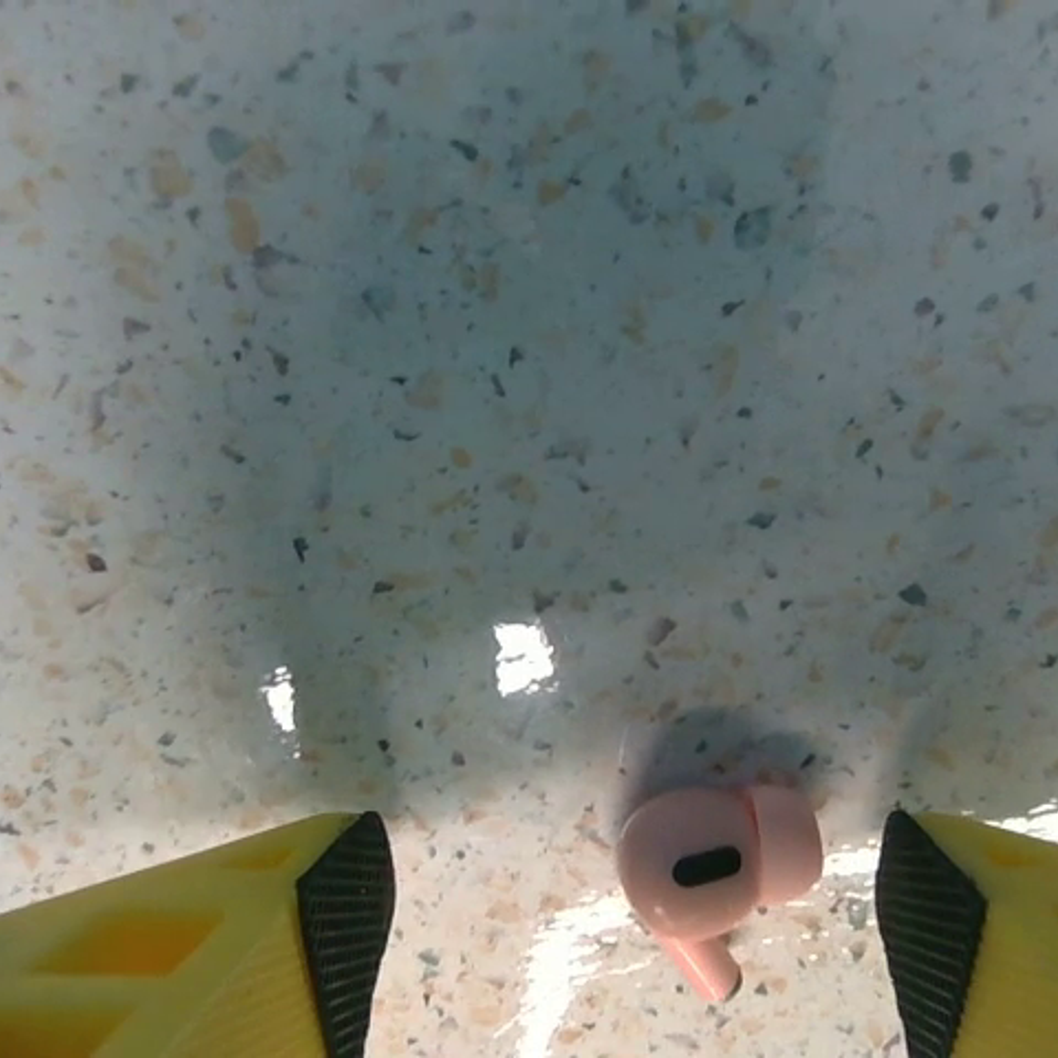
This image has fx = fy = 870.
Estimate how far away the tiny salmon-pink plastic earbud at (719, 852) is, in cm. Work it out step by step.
True size ≈ 2.0 cm
Edges: (657, 938), (770, 785)
Size in the image = √((770 − 657)² + (938 − 785)²) = 190 px
Depth = focal length × true size ÷ size in the image = 870 × 2.0 ÷ 190 = 9.2 cm
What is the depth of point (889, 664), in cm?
9.0
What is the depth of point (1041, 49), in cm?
6.8
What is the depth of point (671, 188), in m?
0.073
